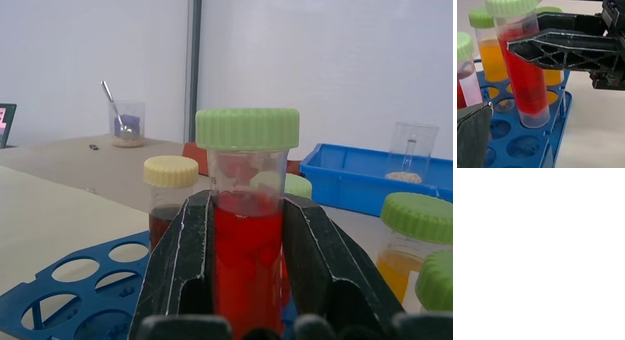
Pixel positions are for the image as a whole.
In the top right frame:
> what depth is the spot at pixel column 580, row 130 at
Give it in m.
It's about 0.301 metres away.
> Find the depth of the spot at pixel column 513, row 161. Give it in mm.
Its depth is about 215 millimetres.
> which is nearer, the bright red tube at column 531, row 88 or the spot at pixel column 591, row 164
the bright red tube at column 531, row 88
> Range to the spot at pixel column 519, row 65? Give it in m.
It's 0.211 metres away.
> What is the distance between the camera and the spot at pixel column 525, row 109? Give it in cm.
23.9 centimetres, roughly.
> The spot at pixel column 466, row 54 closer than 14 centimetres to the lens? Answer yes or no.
no
